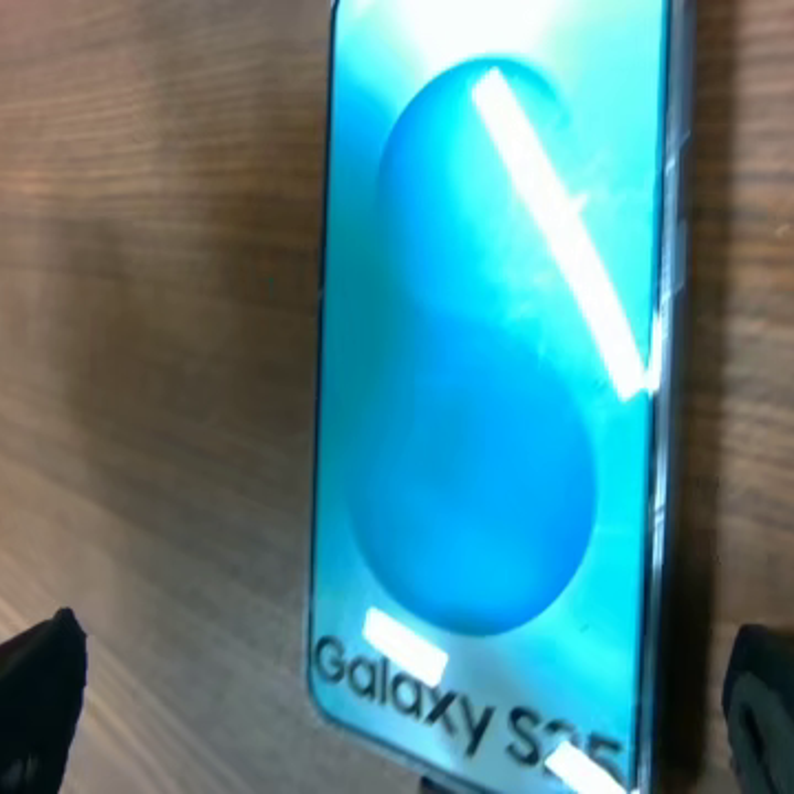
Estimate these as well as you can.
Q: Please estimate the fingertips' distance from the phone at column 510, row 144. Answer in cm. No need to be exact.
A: 8 cm
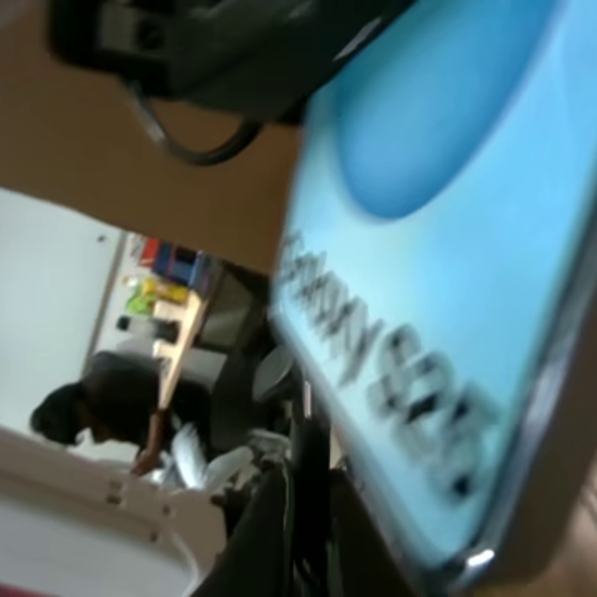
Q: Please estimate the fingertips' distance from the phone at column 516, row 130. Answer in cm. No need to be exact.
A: 7 cm
